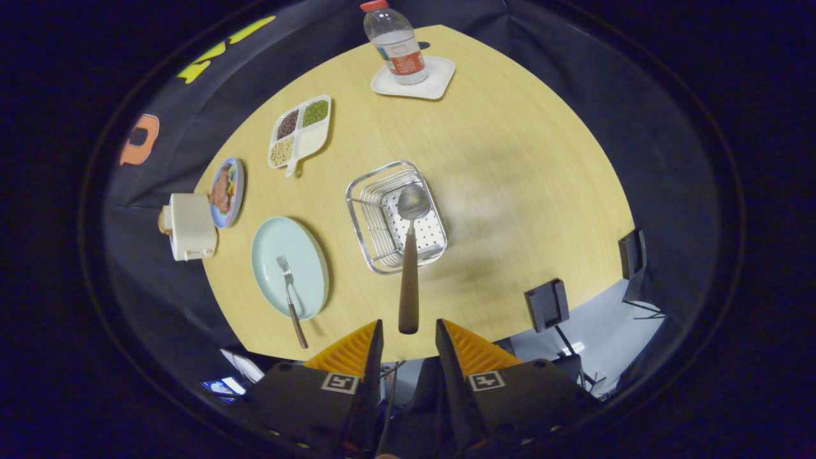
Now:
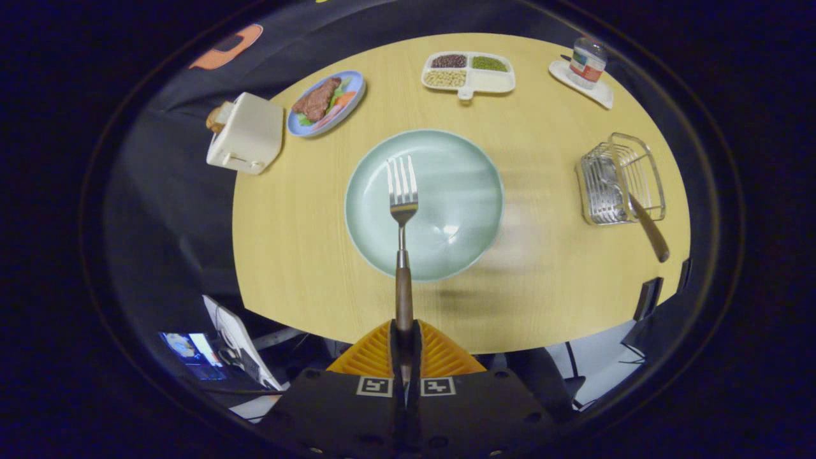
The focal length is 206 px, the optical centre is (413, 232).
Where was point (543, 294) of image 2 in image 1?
[391, 319]
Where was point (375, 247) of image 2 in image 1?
[279, 301]
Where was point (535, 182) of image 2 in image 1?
[351, 232]
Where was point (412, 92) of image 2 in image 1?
[268, 172]
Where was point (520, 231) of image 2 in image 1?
[350, 275]
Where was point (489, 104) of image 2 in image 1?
[313, 166]
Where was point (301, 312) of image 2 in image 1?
[275, 346]
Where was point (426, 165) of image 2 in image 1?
[284, 240]
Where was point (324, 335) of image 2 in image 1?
[291, 359]
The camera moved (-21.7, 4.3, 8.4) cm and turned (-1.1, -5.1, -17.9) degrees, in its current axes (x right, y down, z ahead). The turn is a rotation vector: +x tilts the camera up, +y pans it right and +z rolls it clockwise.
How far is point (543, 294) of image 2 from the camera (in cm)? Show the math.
Same point in image 1: (391, 319)
Lens distortion: too large to triangulate
Estimated depth ≈ 21.0 cm
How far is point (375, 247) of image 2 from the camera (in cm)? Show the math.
Same point in image 1: (279, 301)
Lens distortion: too large to triangulate
Estimated depth ≈ 26.9 cm
